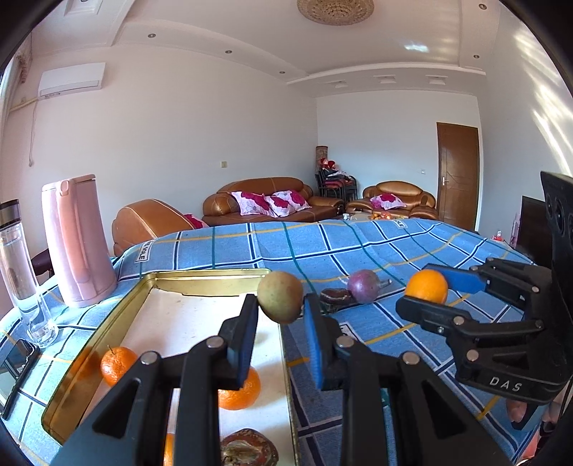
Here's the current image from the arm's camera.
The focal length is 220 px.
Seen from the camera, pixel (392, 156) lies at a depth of 357 centimeters.
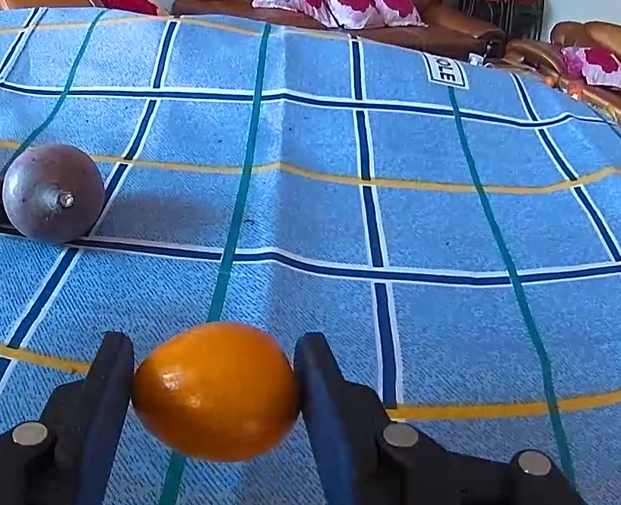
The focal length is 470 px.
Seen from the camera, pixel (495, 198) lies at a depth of 29 centimeters.
